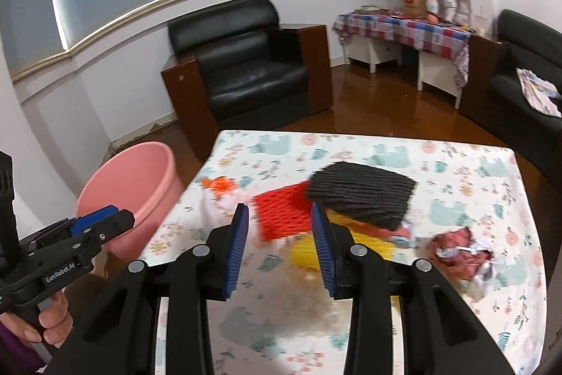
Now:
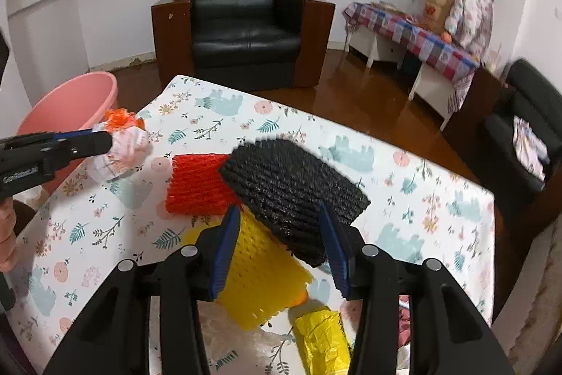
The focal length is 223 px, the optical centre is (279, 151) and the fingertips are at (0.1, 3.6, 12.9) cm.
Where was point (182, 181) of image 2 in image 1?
[267, 215]
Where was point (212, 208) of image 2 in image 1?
[302, 226]
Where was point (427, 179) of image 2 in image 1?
[454, 156]
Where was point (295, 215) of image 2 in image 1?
[371, 205]
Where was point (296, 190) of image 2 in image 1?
[368, 191]
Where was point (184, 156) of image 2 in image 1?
[262, 195]
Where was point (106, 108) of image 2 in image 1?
[172, 172]
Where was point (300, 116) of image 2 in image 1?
[341, 138]
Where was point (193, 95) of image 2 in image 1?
[245, 145]
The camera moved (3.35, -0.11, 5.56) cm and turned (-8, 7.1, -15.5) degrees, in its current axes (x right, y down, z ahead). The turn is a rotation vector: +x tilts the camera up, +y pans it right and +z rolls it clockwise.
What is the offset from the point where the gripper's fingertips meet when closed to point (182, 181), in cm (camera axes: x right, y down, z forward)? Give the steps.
Match in image 1: (267, 215)
Lens distortion: too large to triangulate
Depth ≈ 18.8 cm
Right of the camera ≈ -8.8 cm
Down from the camera ≈ 2.8 cm
From the fingertips = (right, down, depth) - fingertips = (-8.8, 2.8, 18.8) - (0.1, 3.6, 12.9) = (-8.9, -0.8, 5.9) cm
Between the fingers? no
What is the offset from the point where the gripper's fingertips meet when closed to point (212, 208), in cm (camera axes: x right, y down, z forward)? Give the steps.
Match in image 1: (302, 226)
Lens distortion: too large to triangulate
Depth ≈ 17.5 cm
Right of the camera ≈ -5.5 cm
Down from the camera ≈ 4.7 cm
From the fingertips = (right, down, depth) - fingertips = (-5.5, 4.7, 17.5) - (0.1, 3.6, 12.9) = (-5.6, 1.1, 4.6) cm
Between the fingers? no
